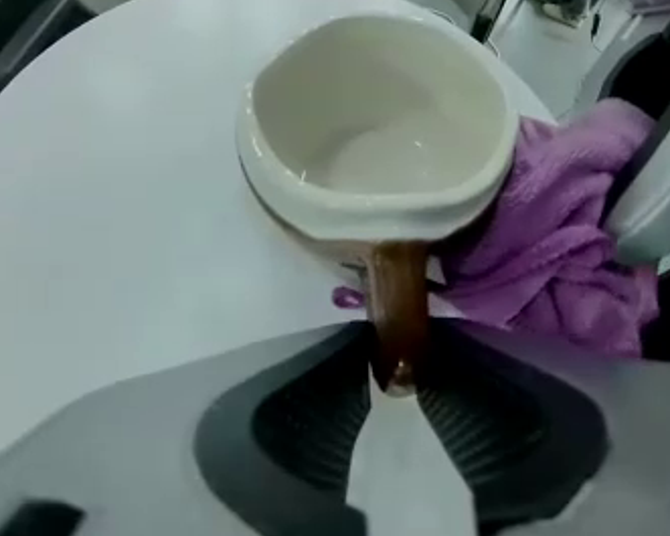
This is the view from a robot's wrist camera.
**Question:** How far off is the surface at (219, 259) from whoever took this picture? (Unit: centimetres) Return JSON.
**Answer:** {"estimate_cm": 14.1}

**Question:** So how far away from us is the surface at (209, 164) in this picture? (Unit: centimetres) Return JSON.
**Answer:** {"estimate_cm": 14.6}

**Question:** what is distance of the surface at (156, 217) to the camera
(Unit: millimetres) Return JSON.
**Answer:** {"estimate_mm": 140}

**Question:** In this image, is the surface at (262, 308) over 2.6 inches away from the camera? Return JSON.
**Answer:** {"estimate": true}

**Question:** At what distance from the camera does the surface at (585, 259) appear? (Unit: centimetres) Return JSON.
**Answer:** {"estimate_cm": 8.0}

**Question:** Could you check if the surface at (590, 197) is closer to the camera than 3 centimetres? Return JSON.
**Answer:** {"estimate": false}

